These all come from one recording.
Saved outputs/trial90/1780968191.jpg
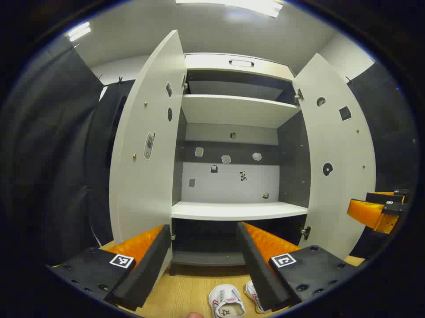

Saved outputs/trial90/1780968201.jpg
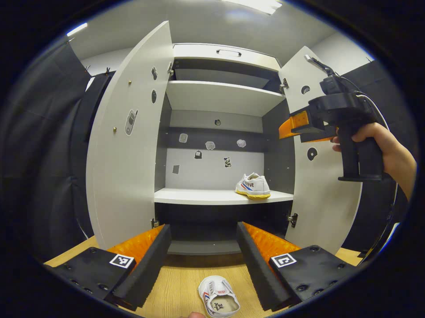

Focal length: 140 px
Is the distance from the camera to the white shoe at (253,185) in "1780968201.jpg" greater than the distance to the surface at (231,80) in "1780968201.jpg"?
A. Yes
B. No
B. No

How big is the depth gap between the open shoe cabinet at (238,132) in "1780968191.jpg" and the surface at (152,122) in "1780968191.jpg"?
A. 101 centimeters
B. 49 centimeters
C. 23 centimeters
B. 49 centimeters

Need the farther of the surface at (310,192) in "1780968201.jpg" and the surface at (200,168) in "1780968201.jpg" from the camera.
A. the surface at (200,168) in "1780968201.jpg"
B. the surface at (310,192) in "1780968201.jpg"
A. the surface at (200,168) in "1780968201.jpg"

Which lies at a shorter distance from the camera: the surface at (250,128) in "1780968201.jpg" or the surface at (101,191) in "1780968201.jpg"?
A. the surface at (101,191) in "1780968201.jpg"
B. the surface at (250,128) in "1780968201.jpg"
A. the surface at (101,191) in "1780968201.jpg"

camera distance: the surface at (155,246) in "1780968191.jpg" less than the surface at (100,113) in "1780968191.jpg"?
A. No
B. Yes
B. Yes

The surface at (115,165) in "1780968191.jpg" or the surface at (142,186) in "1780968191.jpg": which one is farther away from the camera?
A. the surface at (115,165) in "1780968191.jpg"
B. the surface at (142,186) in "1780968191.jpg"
B. the surface at (142,186) in "1780968191.jpg"

